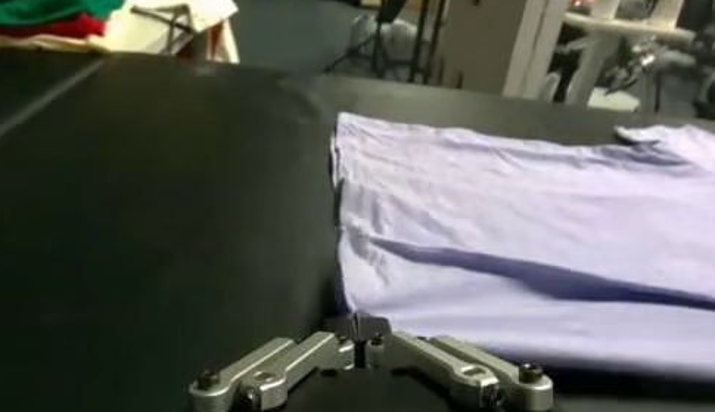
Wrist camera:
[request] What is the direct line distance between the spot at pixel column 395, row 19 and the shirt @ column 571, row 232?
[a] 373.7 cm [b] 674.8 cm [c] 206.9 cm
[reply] a
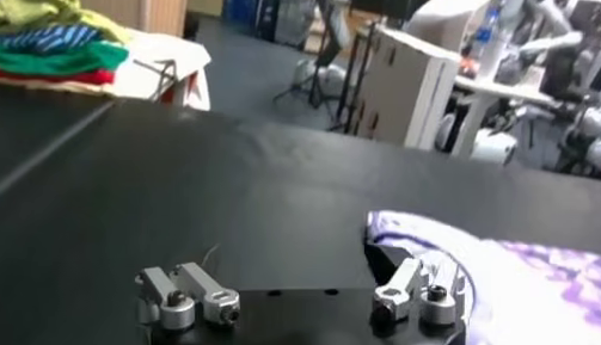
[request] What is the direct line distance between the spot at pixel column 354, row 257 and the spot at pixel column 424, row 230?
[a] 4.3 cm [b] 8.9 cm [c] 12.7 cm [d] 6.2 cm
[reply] b
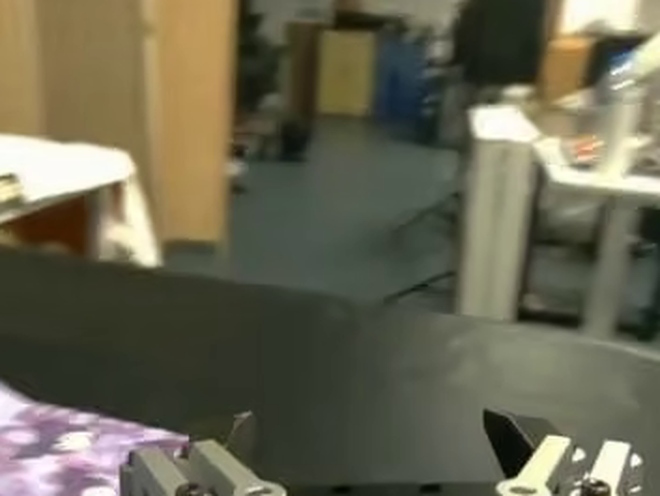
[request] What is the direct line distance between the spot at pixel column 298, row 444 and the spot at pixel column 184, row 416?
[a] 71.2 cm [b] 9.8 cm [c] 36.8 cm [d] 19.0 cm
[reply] b
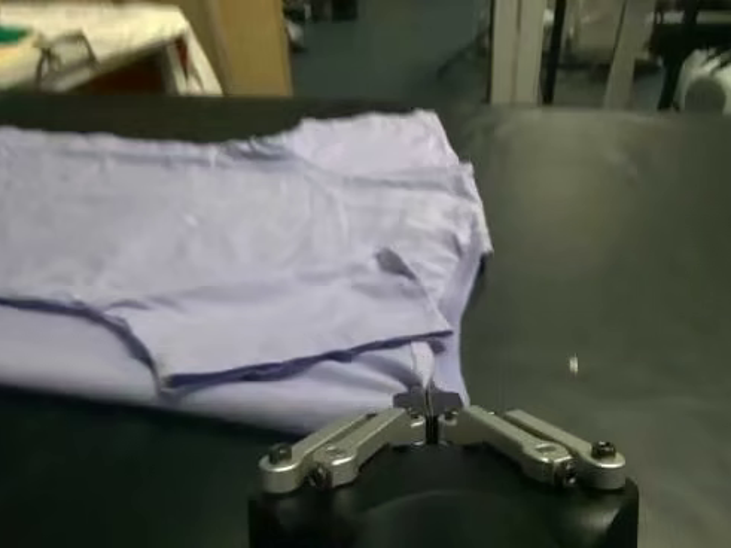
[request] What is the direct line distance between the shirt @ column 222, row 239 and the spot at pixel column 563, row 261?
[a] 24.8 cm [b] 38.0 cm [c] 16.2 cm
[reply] a
